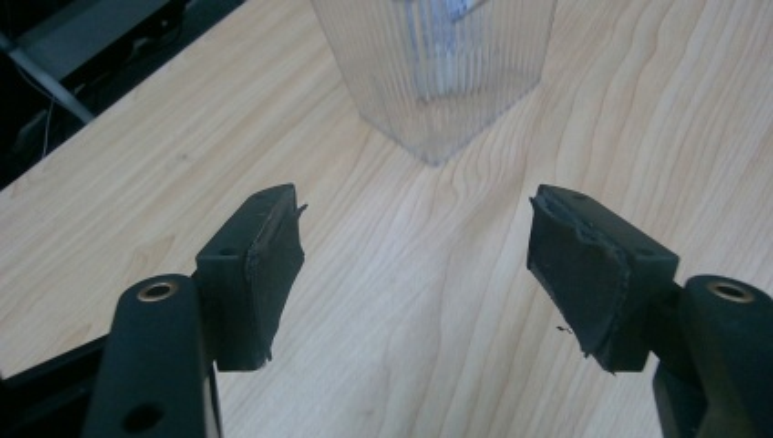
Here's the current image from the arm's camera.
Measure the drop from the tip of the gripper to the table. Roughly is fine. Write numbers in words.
nine centimetres
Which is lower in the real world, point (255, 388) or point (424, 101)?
point (255, 388)
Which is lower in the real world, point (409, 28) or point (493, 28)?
point (493, 28)
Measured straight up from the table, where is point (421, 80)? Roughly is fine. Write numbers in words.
six centimetres
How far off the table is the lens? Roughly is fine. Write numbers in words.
eighteen centimetres
